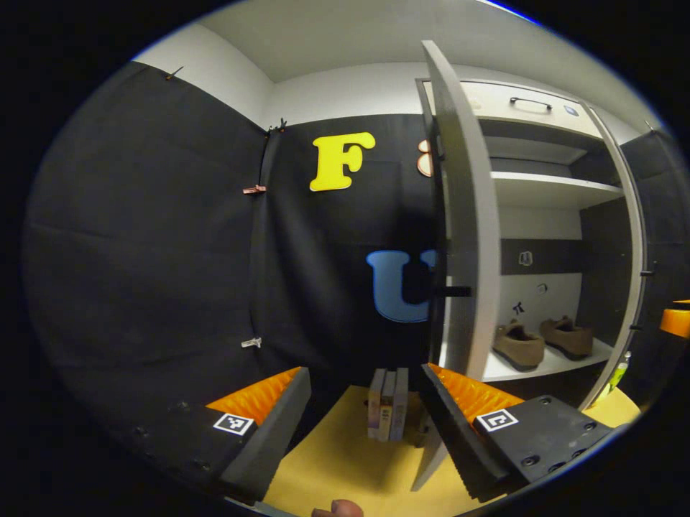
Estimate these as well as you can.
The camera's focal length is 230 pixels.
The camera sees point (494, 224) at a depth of 14.2 cm.
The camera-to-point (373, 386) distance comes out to 55.1 cm.
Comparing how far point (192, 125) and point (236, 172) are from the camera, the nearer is point (192, 125).
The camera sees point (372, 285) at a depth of 95.5 cm.
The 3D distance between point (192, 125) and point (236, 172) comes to 33.5 cm.
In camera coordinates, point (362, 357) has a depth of 96.3 cm.
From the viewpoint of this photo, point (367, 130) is 95.1 cm away.
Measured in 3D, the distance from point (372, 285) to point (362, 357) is 39.2 cm.
